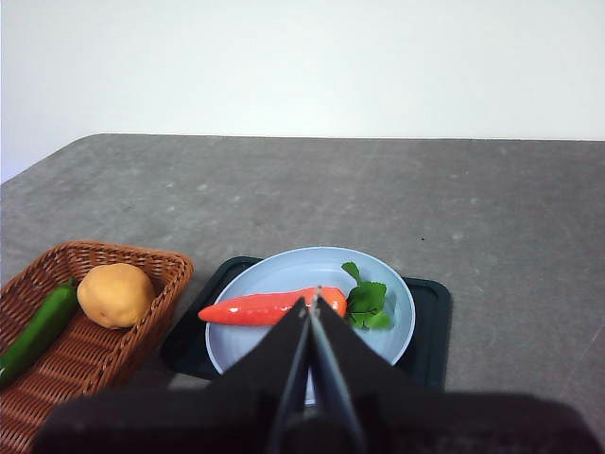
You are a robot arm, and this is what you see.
distance camera the blue plate at [395, 328]
Answer in a sentence.
Answer:
Measured from the camera, the blue plate at [395, 328] is 397 mm away.
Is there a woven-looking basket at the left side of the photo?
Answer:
Yes, there is.
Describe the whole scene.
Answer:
A gripper reaches over a grey surface toward a round pale blue plate resting on a dark tray. On the plate are an orange-red carrot-like item and some green leaves. To the left, a brown basket holds a rounded yellowish-tan item and a long green one, and a plain white wall is behind.
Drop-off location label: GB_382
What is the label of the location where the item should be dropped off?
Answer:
The drop-off location label is GB_382.
Pixel [77, 198] or the carrot at [269, 306], which one's closer? Answer in a sentence.
Answer:
Of the carrot at [269, 306] and pixel [77, 198], nearest the camera position is the carrot at [269, 306].
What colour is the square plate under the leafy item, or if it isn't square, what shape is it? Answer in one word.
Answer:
Round
